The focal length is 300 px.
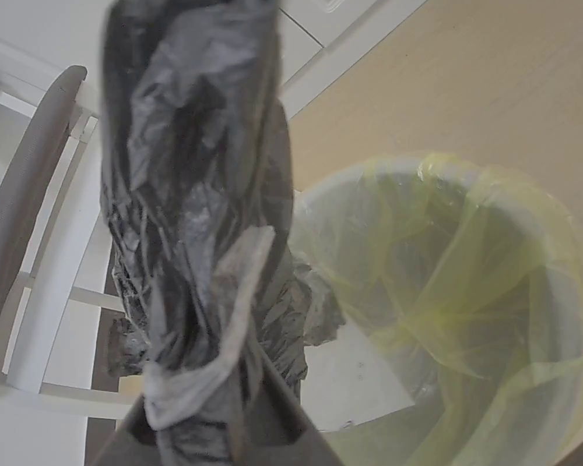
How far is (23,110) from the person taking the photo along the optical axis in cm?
40.0

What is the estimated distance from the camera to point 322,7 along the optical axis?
1.416ft

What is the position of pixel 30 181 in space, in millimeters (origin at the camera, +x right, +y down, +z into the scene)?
(-218, -35, 191)

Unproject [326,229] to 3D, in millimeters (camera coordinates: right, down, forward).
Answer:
(26, -3, 228)

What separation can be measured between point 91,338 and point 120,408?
72.1cm

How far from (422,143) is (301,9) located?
29.4 cm

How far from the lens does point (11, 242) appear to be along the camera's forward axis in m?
0.189

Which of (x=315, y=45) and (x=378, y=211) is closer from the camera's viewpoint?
(x=378, y=211)

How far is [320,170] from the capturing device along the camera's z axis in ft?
1.845

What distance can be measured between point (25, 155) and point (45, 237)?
0.261 ft

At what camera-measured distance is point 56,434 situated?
636 millimetres

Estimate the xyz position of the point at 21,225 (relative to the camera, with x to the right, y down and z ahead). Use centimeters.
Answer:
(-22.6, 0.4, 19.3)

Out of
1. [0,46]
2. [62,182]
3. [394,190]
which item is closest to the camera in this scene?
[394,190]

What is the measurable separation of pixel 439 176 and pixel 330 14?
441 millimetres

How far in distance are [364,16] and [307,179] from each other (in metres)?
0.322

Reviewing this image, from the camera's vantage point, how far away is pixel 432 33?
0.446 meters

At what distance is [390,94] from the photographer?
19.25 inches

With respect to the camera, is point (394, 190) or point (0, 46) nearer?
point (394, 190)

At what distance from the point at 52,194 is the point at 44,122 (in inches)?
2.76

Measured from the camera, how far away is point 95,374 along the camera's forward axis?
822mm

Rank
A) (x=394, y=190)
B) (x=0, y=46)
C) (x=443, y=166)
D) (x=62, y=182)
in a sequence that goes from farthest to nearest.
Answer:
1. (x=0, y=46)
2. (x=62, y=182)
3. (x=394, y=190)
4. (x=443, y=166)

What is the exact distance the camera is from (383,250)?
0.228 meters
